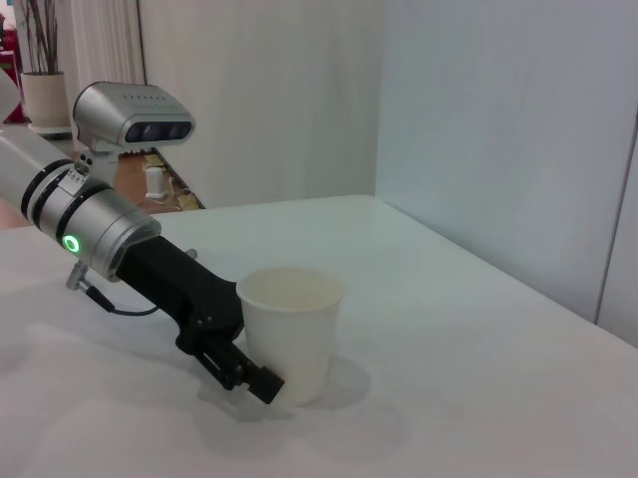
The cup at (x=290, y=332) has a width of two inches.
The camera sees the cup at (x=290, y=332) at a depth of fifteen inches.
